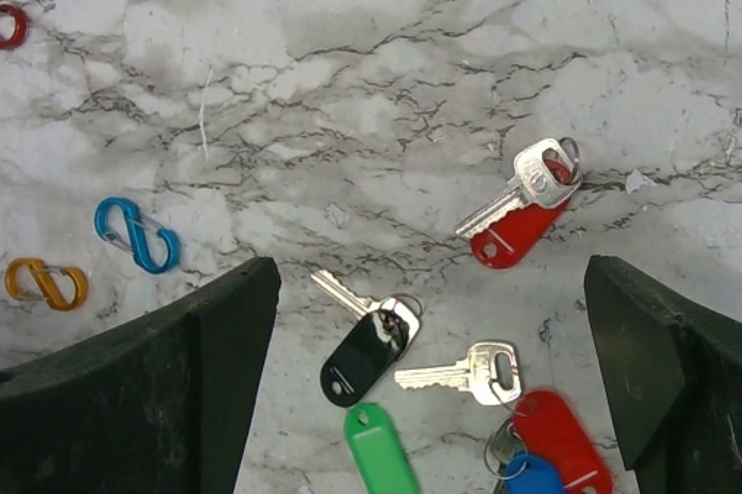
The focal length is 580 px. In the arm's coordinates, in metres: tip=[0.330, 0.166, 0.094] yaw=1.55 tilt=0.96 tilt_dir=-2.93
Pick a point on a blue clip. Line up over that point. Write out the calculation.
Blue clip: at (138, 222)
Where the gripper would land: (498, 251)
Error right in the picture ≈ -0.173 m
Error up in the picture ≈ 0.012 m
Picture right, in the arm's axes = (cos(yaw), sin(yaw)) = (cos(1.55), sin(1.55)) = (0.021, 1.000)
Picture up, in the arm's axes = (-sin(yaw), cos(yaw)) = (-1.000, 0.021)
Move = error right * picture right + error up * picture up = -0.173 * (0.021, 1.000) + 0.012 * (-1.000, 0.021) = (-0.016, -0.173) m
Target = tip + move = (0.330, 0.166) + (-0.016, -0.173) = (0.314, -0.007) m
Distance to move = sqrt((-0.016)^2 + (-0.173)^2) = 0.174 m
Lined up to begin with (within 0.02 m)? 0.174 >= 0.02, so no
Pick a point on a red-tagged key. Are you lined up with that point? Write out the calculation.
Red-tagged key: at (547, 424)
Where the gripper would land: (498, 251)
Error right in the picture ≈ 0.017 m
Error up in the picture ≈ -0.066 m
Picture right, in the arm's axes = (cos(yaw), sin(yaw)) = (cos(1.55), sin(1.55)) = (0.021, 1.000)
Picture up, in the arm's axes = (-sin(yaw), cos(yaw)) = (-1.000, 0.021)
Move = error right * picture right + error up * picture up = 0.017 * (0.021, 1.000) + (-0.066) * (-1.000, 0.021) = (0.066, 0.016) m
Target = tip + move = (0.330, 0.166) + (0.066, 0.016) = (0.396, 0.182) m
Distance to move = sqrt(0.066^2 + 0.016^2) = 0.068 m
Lined up (within 0.02 m)? 0.068 >= 0.02, so no
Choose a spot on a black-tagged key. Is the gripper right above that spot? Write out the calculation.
Black-tagged key: at (374, 344)
Where the gripper would land: (498, 251)
Error right in the picture ≈ -0.052 m
Error up in the picture ≈ -0.038 m
Picture right, in the arm's axes = (cos(yaw), sin(yaw)) = (cos(1.55), sin(1.55)) = (0.021, 1.000)
Picture up, in the arm's axes = (-sin(yaw), cos(yaw)) = (-1.000, 0.021)
Move = error right * picture right + error up * picture up = -0.052 * (0.021, 1.000) + (-0.038) * (-1.000, 0.021) = (0.037, -0.053) m
Target = tip + move = (0.330, 0.166) + (0.037, -0.053) = (0.367, 0.113) m
Distance to move = sqrt(0.037^2 + (-0.053)^2) = 0.065 m
Lined up (within 0.02 m)? 0.065 >= 0.02, so no
